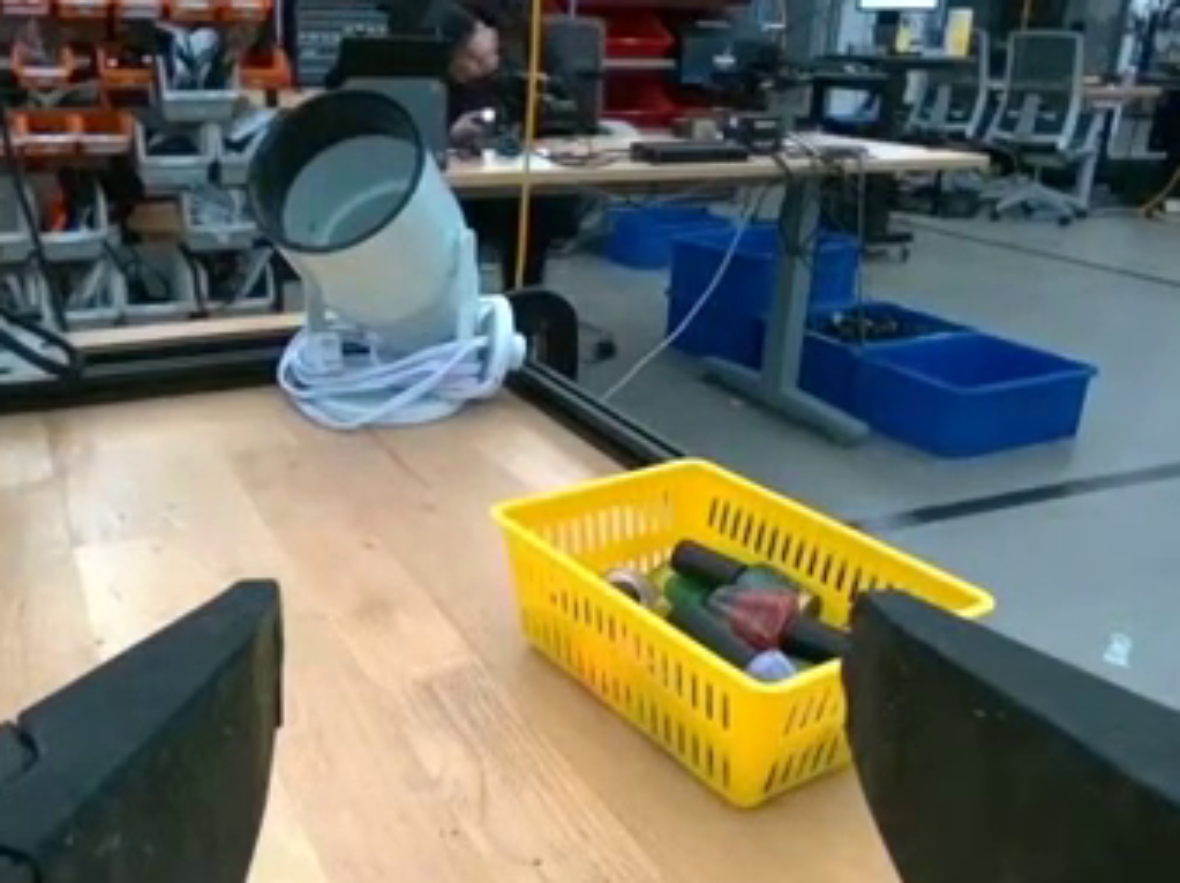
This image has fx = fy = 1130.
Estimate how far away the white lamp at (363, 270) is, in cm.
67.1
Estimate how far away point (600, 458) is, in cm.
64.0
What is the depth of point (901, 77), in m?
4.718
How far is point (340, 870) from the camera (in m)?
0.332
